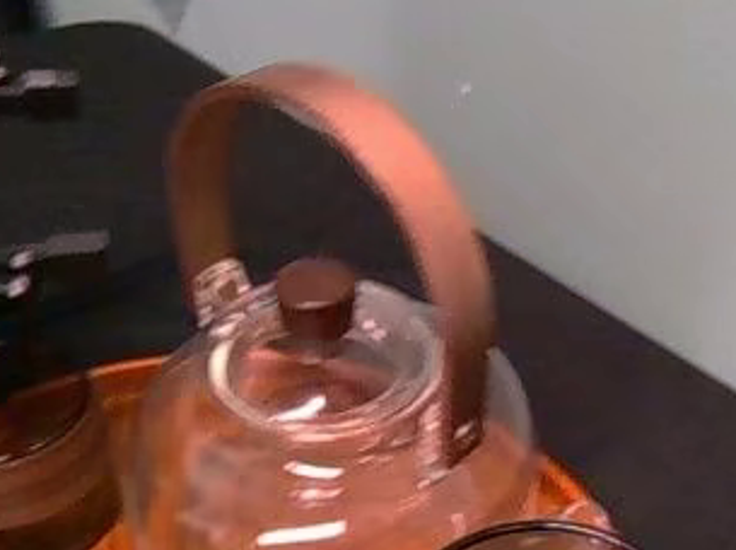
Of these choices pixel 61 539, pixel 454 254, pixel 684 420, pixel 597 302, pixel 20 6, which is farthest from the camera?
pixel 20 6

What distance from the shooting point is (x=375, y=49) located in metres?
0.615

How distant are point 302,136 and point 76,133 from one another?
15.1 cm

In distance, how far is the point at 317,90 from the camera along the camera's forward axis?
259 mm

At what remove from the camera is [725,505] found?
0.376m

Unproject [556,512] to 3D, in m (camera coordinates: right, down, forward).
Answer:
(0.075, 0.095, 0.366)

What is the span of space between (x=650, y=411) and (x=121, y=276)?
29.1cm

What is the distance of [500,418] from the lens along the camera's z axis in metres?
0.313

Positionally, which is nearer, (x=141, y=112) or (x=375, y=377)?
(x=375, y=377)

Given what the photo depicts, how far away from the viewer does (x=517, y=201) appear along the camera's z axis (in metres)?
0.545

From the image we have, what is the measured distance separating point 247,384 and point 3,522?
0.108 meters

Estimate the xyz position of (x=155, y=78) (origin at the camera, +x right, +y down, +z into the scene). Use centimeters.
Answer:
(-15.6, -14.6, 76.9)

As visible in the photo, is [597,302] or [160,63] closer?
[597,302]

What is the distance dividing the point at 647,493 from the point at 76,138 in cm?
46.8

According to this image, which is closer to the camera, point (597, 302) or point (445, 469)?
point (445, 469)

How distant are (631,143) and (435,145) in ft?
0.531

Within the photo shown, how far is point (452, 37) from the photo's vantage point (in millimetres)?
549

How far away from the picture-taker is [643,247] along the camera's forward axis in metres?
0.472

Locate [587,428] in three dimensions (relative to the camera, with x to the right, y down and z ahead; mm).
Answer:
(100, 70, 420)

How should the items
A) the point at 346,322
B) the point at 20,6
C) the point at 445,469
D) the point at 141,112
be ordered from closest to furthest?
the point at 445,469, the point at 346,322, the point at 141,112, the point at 20,6

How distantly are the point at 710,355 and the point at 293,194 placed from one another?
284 mm

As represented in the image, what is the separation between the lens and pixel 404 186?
0.801ft

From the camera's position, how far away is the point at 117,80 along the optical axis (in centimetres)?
76.9
